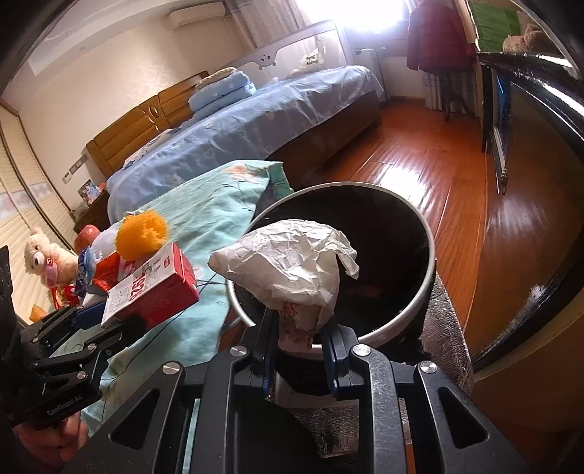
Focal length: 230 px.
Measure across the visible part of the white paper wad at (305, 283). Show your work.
Physical size ≈ 5.2 cm
Edges: (257, 229), (332, 313)
Size in the image = sqrt((332 - 257)^2 + (313 - 229)^2) = 113 px
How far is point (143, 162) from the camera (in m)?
0.606
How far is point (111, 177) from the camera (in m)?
1.599
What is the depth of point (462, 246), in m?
0.631
